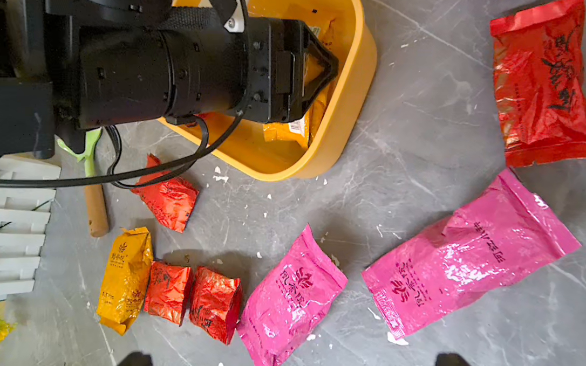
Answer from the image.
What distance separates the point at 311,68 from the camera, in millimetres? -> 291 millimetres
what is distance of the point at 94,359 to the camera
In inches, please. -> 19.5 inches
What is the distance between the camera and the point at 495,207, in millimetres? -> 227 millimetres
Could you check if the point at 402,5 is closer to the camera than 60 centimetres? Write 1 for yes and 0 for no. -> 1
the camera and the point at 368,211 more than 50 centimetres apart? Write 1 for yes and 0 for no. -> 0
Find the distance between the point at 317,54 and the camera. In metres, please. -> 0.284 metres
